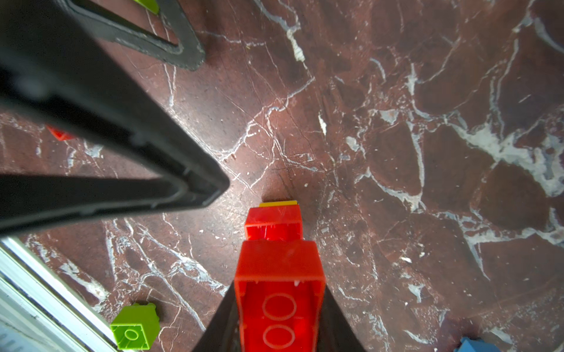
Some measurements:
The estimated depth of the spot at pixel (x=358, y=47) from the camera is 5.4 inches.
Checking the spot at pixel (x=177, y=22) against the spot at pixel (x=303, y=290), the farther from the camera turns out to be the spot at pixel (x=177, y=22).
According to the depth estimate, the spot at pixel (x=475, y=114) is 5.8 inches from the camera.
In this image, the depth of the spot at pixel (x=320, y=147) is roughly 6.2 inches.
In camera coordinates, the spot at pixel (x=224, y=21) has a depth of 5.3 inches.
